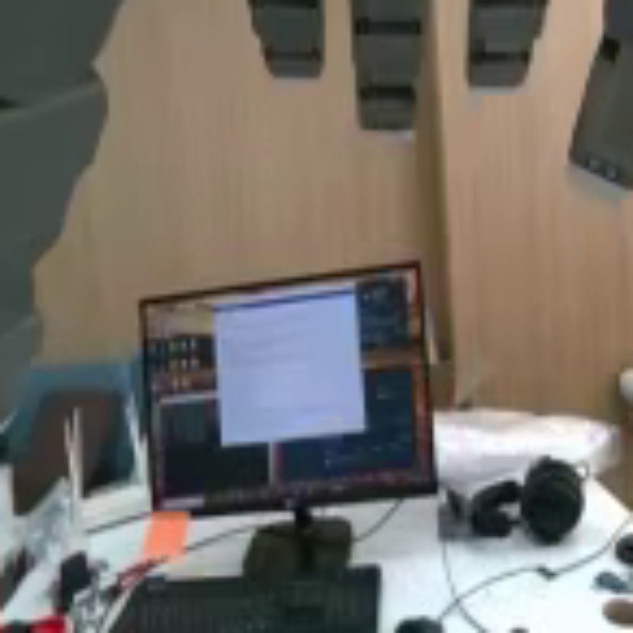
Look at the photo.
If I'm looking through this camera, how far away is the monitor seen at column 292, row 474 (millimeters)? 1098
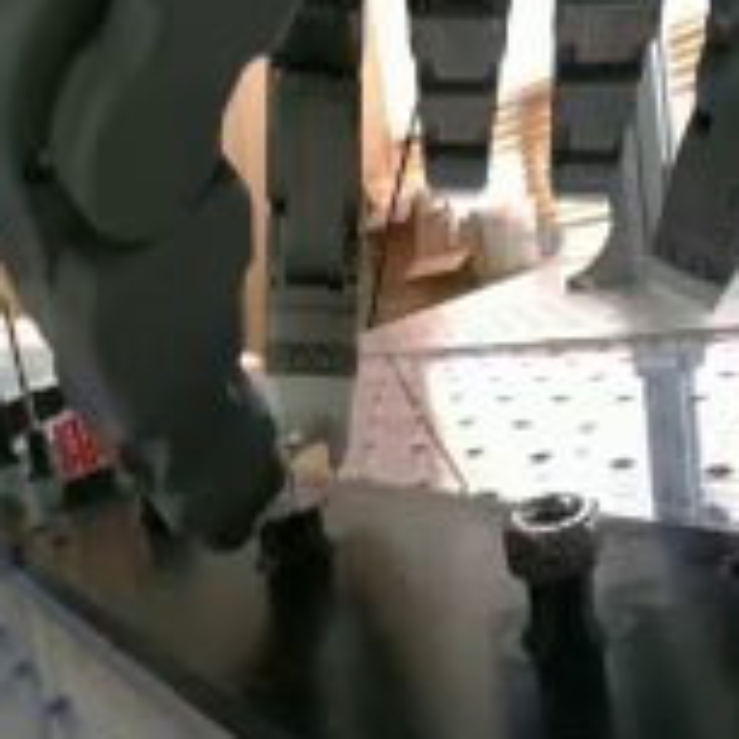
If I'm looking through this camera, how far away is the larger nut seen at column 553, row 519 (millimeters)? 87
